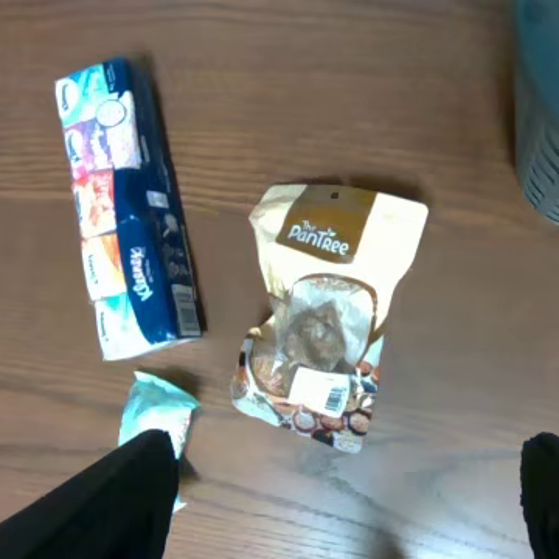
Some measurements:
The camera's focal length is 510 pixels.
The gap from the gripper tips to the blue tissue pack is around 396 mm.
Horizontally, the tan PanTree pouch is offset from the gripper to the left.
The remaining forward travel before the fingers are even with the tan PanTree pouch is 307 mm.
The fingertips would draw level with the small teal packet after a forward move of 261 mm.
